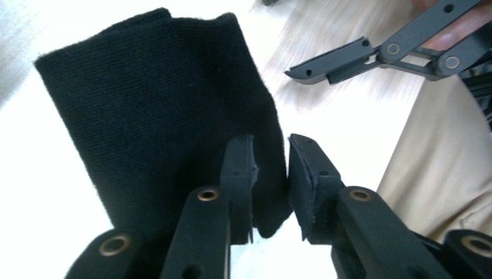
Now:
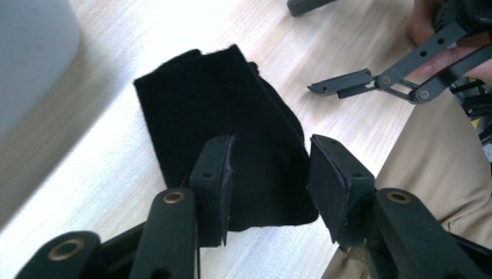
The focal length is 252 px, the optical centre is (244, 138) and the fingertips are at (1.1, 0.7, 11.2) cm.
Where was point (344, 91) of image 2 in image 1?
[335, 72]
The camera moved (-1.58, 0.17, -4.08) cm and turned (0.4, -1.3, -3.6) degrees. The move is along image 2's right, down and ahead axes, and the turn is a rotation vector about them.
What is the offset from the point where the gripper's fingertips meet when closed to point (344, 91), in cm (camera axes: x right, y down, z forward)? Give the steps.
Same point in image 1: (335, 72)
Lens distortion: small
With the camera's turn undone = (335, 72) rotated by (-0.4, 1.3, 3.6) degrees = (345, 79)
Parallax in y = 79 − 91 = -12 px
Pixels from centre = 79 − 138 = -59 px
Depth = (focal length × move down − pixels from centre × move ahead) / parallax = (252 × 0.17 − (-59) × (-4.08)) / (-12) = (42.84 − 240.72) / (-12) = -197.88 / (-12) = 16.5 cm
Right of the camera = (x − centre x) × depth / focal length = (344 − 244) × 16.5 / 252 = 6.5 cm
Down from the camera = (y − centre y) × depth / focal length = (91 − 138) × 16.5 / 252 = -3.1 cm
From the fingertips = (right, down, depth) − fingertips = (6.5, -3.1, 16.5) − (1.1, 0.7, 11.2) = (5.4, -3.8, 5.3) cm
Between the fingers? no
